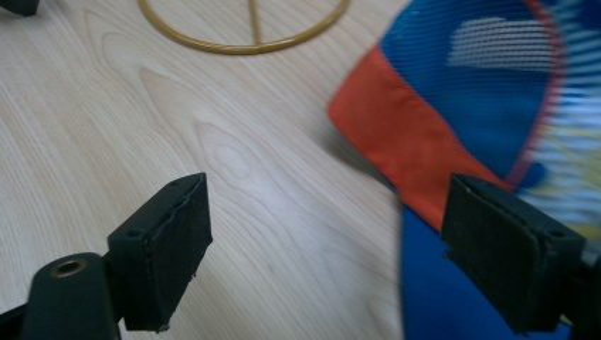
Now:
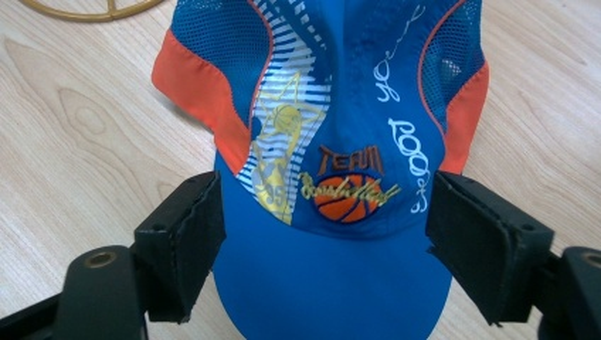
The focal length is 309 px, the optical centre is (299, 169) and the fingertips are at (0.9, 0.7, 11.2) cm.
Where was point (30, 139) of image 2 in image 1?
[159, 179]
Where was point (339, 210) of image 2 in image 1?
out of view
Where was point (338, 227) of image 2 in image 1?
out of view
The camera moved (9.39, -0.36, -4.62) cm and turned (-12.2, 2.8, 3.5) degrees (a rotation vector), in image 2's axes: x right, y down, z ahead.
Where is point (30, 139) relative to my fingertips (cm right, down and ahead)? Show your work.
Same point in image 1: (159, 179)
Lens distortion: small
With the camera's turn undone = (159, 179) rotated by (12.2, -2.8, -3.5) degrees = (137, 121)
Parallax in x = 137 − 30 = 107 px
Pixels from centre = 137 − 299 = -162 px
Depth = (focal length × move right − pixels from centre × move ahead) ÷ parallax = (309 × 9.39 − (-162) × (-4.62)) ÷ 107 = (2901.51 − 748.44) ÷ 107 = 2153.07 ÷ 107 = 20.1 cm
Right of the camera ≈ -17.7 cm
Down from the camera ≈ -2.0 cm
From the fingertips = (right, down, depth) − fingertips = (-17.7, -2.0, 20.1) − (0.9, 0.7, 11.2) = (-18.6, -2.7, 8.9) cm
Would the fingertips close on that exact spot? no
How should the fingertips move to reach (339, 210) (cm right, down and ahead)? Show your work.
Same point in image 1: out of view, so can't triangulate
Estimated depth ≈ 14.0 cm
Right of the camera = (x − centre x) × depth ÷ focal length = (339 − 299) × 14.0 ÷ 309 = 1.8 cm
Down from the camera = (y − centre y) × depth ÷ focal length = (210 − 169) × 14.0 ÷ 309 = 1.9 cm
From the fingertips = (right, down, depth) − fingertips = (1.8, 1.9, 14.0) − (0.9, 0.7, 11.2) = (0.9, 1.2, 2.8) cm
Would the fingertips close on that exact spot? no
